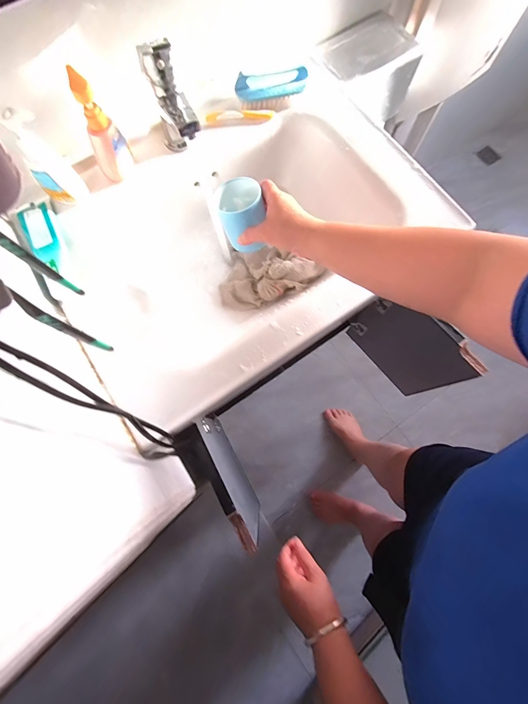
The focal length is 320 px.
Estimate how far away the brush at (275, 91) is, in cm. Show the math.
Edges: (235, 93), (306, 85)
Physical span across the view ≈ 12.1 cm
Span in the image = √((306 − 235)² + (93 − 85)²) = 71 px
Depth = focal length × physical span ÷ span in the image = 320 × 12.1 ÷ 71 = 54.5 cm
